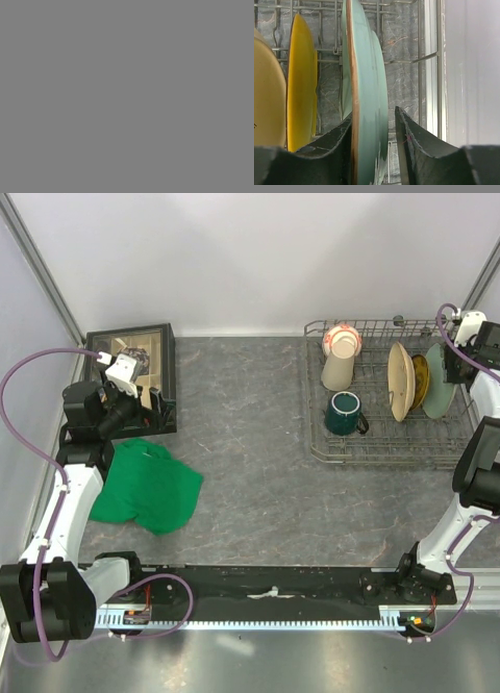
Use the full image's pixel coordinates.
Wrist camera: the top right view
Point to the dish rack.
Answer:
[439, 40]

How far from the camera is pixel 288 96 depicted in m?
0.127

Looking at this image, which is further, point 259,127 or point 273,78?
point 273,78

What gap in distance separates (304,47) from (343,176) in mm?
109

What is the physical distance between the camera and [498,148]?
3.3 centimetres

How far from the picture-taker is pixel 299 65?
0.137 m

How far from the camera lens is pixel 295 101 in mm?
131

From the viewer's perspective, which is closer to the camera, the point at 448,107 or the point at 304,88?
the point at 304,88

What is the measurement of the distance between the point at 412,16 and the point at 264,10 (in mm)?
209

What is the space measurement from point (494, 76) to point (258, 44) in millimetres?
256

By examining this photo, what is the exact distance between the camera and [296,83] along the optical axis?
13.2 cm

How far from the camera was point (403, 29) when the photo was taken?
28.8 centimetres

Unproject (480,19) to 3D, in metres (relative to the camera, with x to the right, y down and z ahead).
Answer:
(0.136, -0.097, 0.248)

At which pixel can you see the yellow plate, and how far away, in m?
(303,80), 0.140 m

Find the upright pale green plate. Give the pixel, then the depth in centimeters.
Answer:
[368,55], 9.4 centimeters

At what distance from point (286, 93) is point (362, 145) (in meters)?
0.072

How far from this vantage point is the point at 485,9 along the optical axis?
23.7cm

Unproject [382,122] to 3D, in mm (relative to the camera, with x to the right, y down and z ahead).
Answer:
(3, 16, 102)

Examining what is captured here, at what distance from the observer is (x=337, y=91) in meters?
0.275

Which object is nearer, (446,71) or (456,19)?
(456,19)
